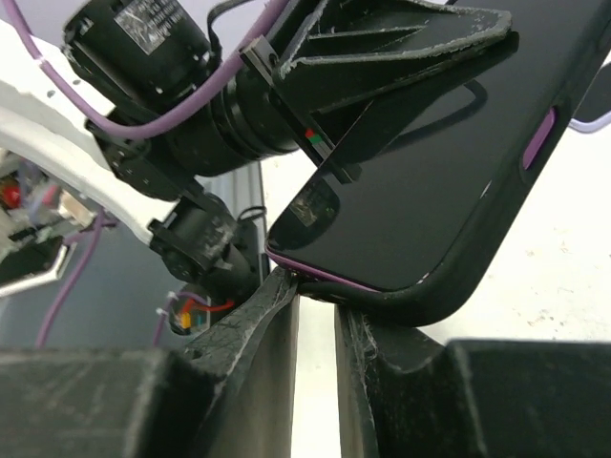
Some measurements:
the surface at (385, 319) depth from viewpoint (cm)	9.6
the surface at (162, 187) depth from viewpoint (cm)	29.5
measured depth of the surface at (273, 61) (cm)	16.9
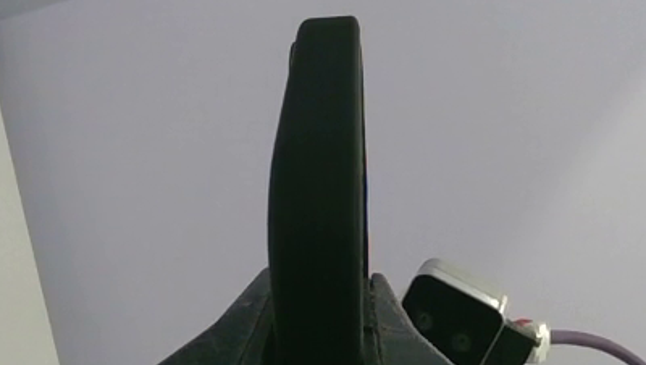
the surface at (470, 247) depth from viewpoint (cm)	83.2
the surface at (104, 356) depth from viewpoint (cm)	80.1
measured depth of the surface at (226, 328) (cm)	10.5
